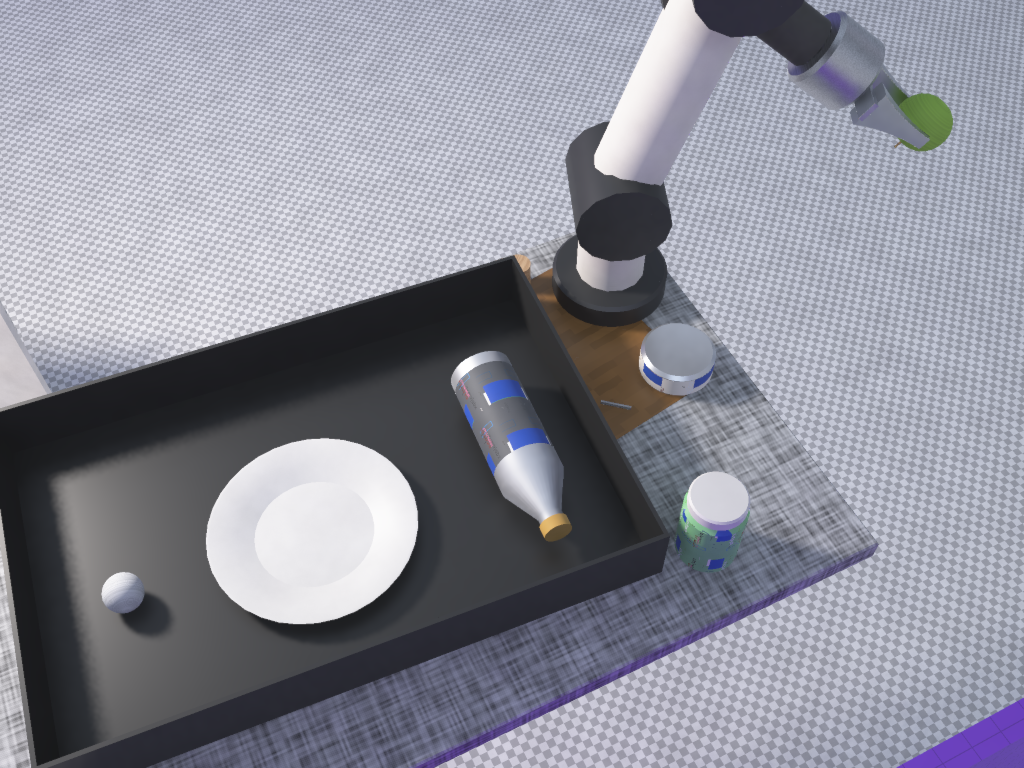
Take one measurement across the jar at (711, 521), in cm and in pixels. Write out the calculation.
Actual span ≈ 6.1 cm
Endpoints: (681, 514), (744, 529)
Span in the image = √((744 − 681)² + (529 − 514)²) = 65 px
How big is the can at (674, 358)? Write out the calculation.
Actual span ≈ 8.4 cm
Endpoints: (640, 351), (713, 366)
Span in the image = √((713 − 640)² + (366 − 351)²) = 75 px
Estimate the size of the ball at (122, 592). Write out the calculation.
Actual span ≈ 3.8 cm
Endpoints: (108, 608), (137, 578)
Span in the image = √((137 − 108)² + (608 − 578)²) = 42 px
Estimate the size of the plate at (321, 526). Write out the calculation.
Actual span ≈ 21.5 cm
Endpoints: (216, 579), (407, 483)
Span in the image = √((407 − 216)² + (579 − 483)²) = 214 px
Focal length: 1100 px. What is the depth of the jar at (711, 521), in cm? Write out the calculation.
Distance = focal length × actual span ÷ span in the image = 1100 × 6.1 ÷ 65 = 103.2 cm
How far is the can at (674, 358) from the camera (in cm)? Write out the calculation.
Distance = focal length × actual span ÷ span in the image = 1100 × 8.4 ÷ 75 = 123.2 cm
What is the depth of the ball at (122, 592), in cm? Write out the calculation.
Distance = focal length × actual span ÷ span in the image = 1100 × 3.8 ÷ 42 = 99.5 cm
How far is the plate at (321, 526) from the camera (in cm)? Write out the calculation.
Distance = focal length × actual span ÷ span in the image = 1100 × 21.5 ÷ 214 = 110.5 cm
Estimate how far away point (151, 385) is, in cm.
120.3
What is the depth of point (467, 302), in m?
1.303
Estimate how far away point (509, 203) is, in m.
2.686
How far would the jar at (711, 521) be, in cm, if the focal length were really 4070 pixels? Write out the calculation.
Distance = focal length × actual span ÷ span in the image = 4070 × 6.1 ÷ 65 = 382.0 cm
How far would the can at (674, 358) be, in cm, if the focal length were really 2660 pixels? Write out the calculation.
Distance = focal length × actual span ÷ span in the image = 2660 × 8.4 ÷ 75 = 297.9 cm
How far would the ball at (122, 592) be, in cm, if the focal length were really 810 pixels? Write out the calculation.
Distance = focal length × actual span ÷ span in the image = 810 × 3.8 ÷ 42 = 73.3 cm
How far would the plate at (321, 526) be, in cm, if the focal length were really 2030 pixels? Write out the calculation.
Distance = focal length × actual span ÷ span in the image = 2030 × 21.5 ÷ 214 = 203.9 cm
